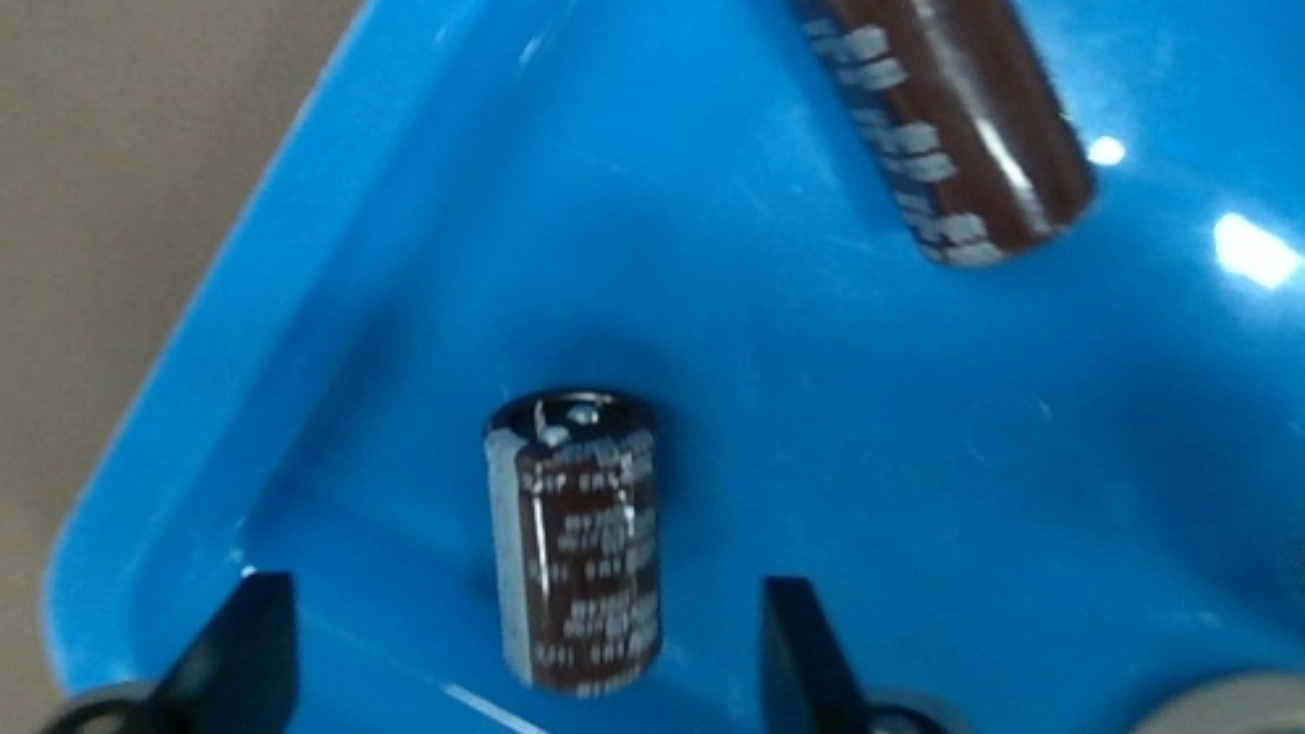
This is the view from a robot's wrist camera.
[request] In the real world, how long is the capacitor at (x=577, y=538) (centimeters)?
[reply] 5.3
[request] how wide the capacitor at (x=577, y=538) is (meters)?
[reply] 0.027
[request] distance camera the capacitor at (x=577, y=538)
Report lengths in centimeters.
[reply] 16.7
